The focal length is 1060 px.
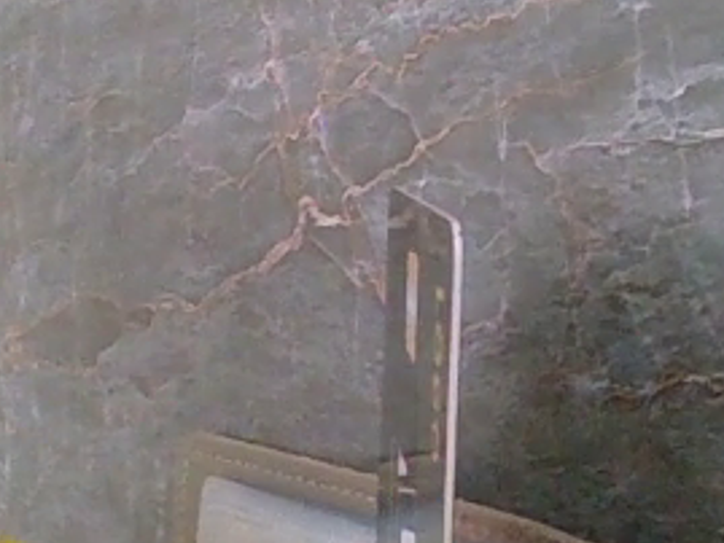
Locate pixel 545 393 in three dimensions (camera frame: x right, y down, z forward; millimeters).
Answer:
(24, 16, 138)

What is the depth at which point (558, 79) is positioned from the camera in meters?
0.14

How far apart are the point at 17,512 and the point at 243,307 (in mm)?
111

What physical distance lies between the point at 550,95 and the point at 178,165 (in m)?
0.10

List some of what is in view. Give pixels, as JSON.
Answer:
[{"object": "dark credit card", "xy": [426, 396]}]

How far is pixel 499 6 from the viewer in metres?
0.15

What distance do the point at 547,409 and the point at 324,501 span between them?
5.0 cm

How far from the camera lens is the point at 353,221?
0.562 ft

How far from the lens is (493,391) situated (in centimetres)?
14.5

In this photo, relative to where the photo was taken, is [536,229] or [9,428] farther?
[9,428]

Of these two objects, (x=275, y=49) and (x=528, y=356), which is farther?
(x=275, y=49)

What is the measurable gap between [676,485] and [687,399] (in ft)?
0.03

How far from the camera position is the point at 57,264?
257mm

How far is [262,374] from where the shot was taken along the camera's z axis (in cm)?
18.8

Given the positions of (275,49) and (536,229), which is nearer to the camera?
(536,229)

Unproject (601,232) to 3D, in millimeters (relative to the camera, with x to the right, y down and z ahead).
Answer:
(31, -5, 133)

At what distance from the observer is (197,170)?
210mm

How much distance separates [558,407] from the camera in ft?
0.45
